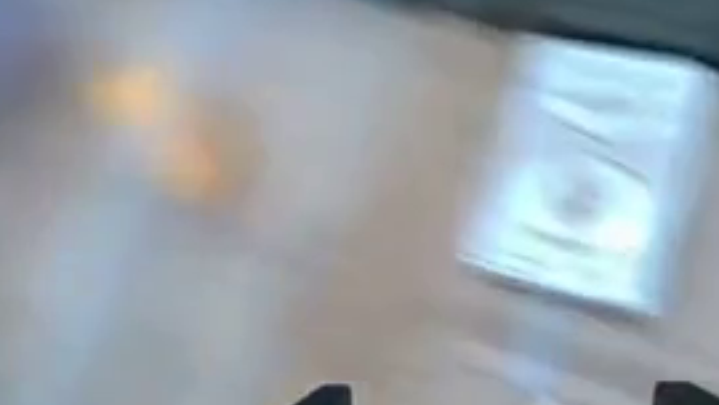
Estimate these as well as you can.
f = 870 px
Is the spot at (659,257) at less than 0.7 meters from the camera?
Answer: Yep
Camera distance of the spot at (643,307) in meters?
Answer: ~0.285 meters
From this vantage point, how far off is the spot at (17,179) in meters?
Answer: ~0.420 meters
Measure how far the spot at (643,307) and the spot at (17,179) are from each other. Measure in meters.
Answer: ~0.294 meters
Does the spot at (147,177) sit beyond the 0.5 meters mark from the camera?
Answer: Nope
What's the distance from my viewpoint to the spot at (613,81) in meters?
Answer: ~0.312 meters
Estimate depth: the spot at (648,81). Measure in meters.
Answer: ~0.307 meters
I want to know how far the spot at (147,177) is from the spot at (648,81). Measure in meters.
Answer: ~0.219 meters
